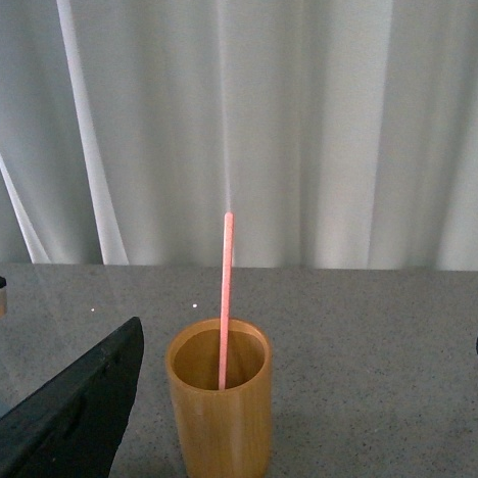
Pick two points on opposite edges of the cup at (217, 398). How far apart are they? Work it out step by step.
True span ~ 7.4 cm
Edges: (171, 398), (270, 398)
Span in pixels = 270 - 171 = 99 px
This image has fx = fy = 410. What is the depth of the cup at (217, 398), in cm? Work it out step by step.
Distance = focal length * true span / span in pixels = 410 * 7.4 / 99 = 30.6 cm
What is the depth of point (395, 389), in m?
0.434
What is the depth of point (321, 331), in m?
0.514
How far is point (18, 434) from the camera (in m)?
0.063
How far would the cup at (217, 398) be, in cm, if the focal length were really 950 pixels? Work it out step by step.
Distance = focal length * true span / span in pixels = 950 * 7.4 / 99 = 71.0 cm
